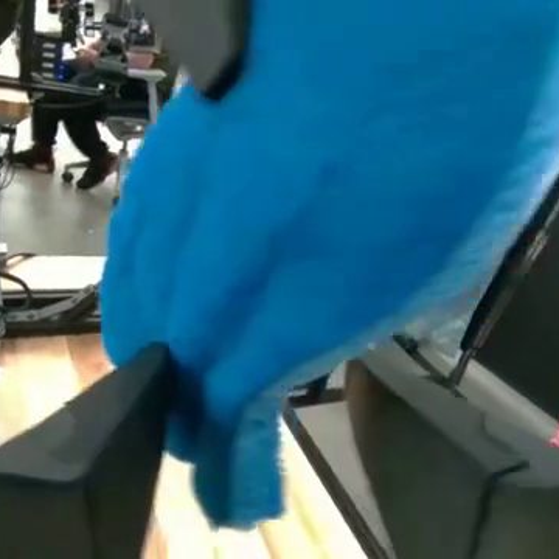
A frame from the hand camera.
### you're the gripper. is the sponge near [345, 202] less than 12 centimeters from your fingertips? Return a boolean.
true

